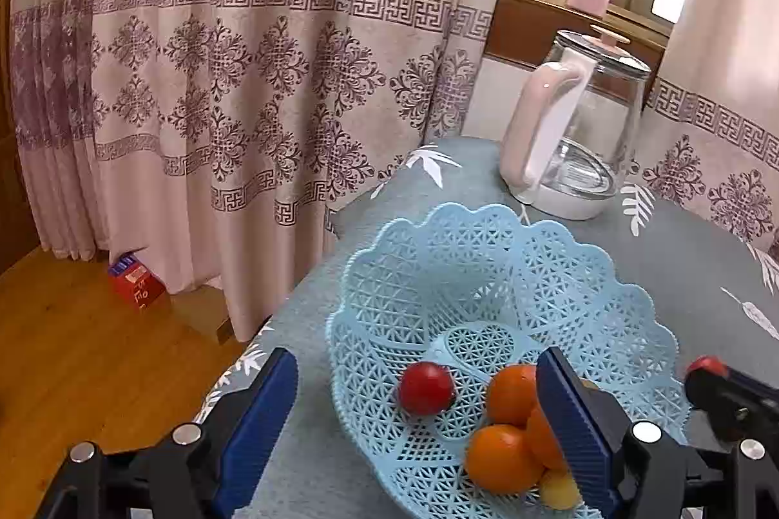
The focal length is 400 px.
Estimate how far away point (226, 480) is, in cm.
6.2
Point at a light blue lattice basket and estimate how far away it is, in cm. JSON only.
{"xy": [474, 273], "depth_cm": 27.1}
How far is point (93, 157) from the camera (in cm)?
88.0
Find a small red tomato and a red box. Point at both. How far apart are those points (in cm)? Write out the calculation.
Small red tomato: at (426, 387), depth: about 19.3 cm
Red box: at (136, 281), depth: about 99.7 cm
Offset across the image: about 85.6 cm
Depth offset = 99.7 - 19.3 = 80.4 cm
Total distance = sqrt(offset across the image^2 + depth offset^2) = sqrt(85.6^2 + 80.4^2) = 117.4 cm
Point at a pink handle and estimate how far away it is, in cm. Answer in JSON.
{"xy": [537, 120], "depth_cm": 32.7}
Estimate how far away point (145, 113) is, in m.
0.807
